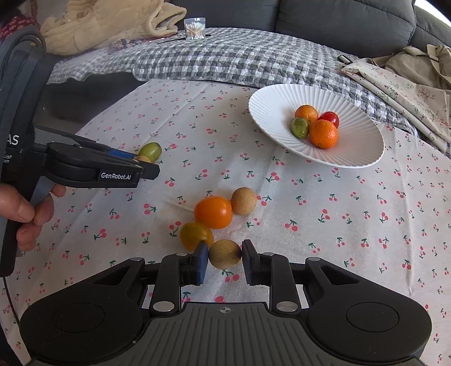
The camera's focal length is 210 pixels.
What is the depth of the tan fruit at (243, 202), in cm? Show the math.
Physical size ≈ 2.9 cm
Edges: (243, 187), (243, 215)
Apparent size = 215 - 187 = 28 px
Distance from the camera = focal length × physical size / apparent size = 210 × 2.9 / 28 = 21.8 cm
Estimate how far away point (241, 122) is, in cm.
32.6
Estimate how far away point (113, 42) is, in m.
0.686
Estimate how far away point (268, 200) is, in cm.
23.4
